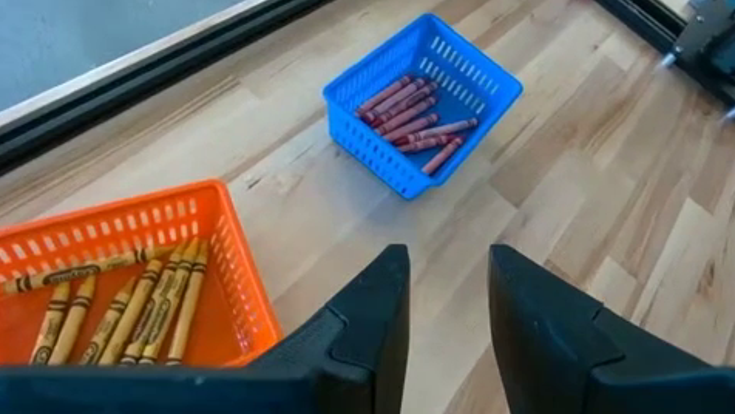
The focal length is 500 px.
- Work out how far the point at column 338, row 224 is from the camera's viewpoint. Reply in plain English.
- The camera is 38.8 cm from the point at column 338, row 224.
- how far is it the point at column 518, row 218 to the point at column 338, row 224
Reply in plain English.
- It's about 16.2 cm.
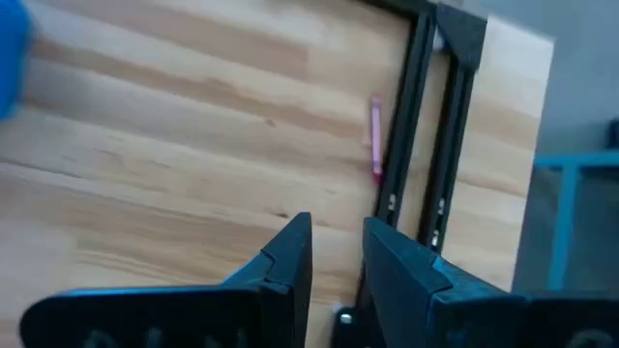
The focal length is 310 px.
- Work out how far the point at column 394, row 188 is from the camera's viewpoint. Reply in plain English.
- The camera is 31.3 cm from the point at column 394, row 188.
- how far is it the point at column 287, row 275 to the point at column 154, row 142
Reply in plain English.
- It's about 26.2 cm.
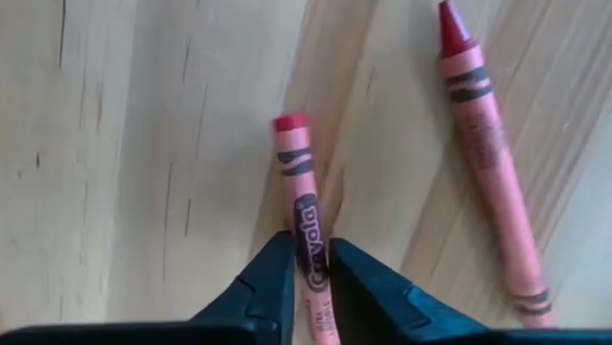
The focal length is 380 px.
- Work out how far the red crayon seen at column 301, row 185 is from the camera's viewpoint. Reply in plain English.
- The camera is 10.5 cm from the red crayon seen at column 301, row 185.
- how far is it the red crayon seen at column 301, row 185 to the point at column 109, row 53
Reply in plain English.
- It's about 6.4 cm.
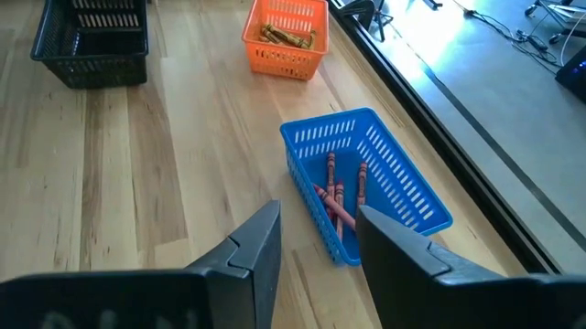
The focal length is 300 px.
- Work out how far the blue basket seen at column 366, row 174 is from the camera's viewpoint. Reply in plain English.
- The camera is 34.4 cm from the blue basket seen at column 366, row 174.
- how far is it the point at column 309, row 270 to the blue basket seen at column 366, row 174
Reply in plain English.
- It's about 13.1 cm.
